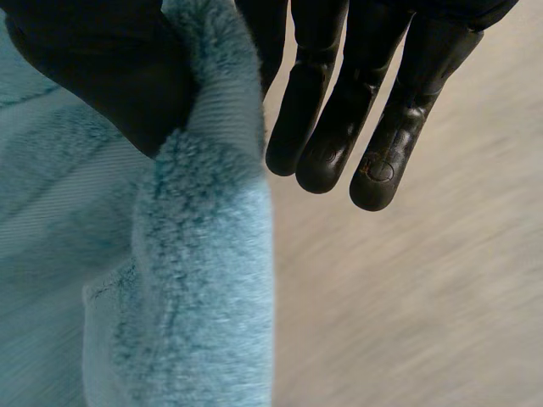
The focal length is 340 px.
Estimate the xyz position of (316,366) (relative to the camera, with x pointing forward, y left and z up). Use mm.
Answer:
(583, -85, -291)

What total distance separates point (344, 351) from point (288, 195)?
287 millimetres

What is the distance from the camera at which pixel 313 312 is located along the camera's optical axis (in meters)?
0.569

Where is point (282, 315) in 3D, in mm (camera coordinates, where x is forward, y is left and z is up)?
(578, -25, -199)

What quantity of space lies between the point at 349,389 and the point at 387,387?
0.211ft

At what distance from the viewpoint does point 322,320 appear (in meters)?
0.568

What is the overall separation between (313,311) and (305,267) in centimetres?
8.1

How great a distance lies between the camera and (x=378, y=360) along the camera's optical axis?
555mm

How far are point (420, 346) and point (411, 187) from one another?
26.3 cm

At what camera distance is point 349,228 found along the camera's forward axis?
1.742 ft

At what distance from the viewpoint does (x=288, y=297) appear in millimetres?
570

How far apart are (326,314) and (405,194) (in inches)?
9.30

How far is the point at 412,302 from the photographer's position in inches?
20.98

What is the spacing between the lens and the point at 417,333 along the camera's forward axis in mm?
540

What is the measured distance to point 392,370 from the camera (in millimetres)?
555

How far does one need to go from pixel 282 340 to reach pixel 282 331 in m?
0.015

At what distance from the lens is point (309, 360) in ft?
1.911

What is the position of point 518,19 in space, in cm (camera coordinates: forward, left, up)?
(45.8, -34.5, 25.0)
